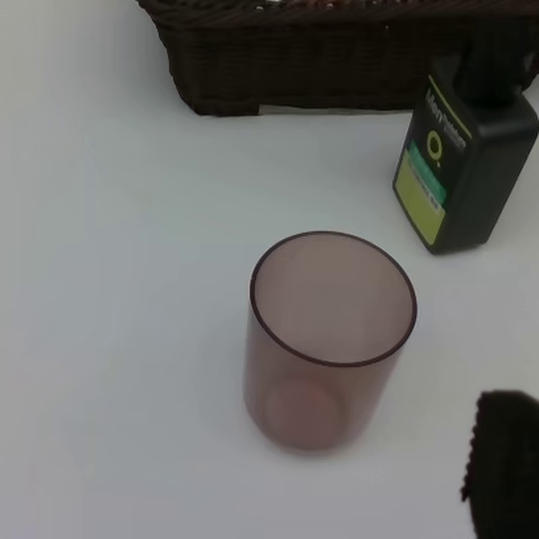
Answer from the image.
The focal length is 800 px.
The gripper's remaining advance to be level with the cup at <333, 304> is 23.3 centimeters.
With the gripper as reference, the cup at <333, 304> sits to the right.
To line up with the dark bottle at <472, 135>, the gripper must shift right.
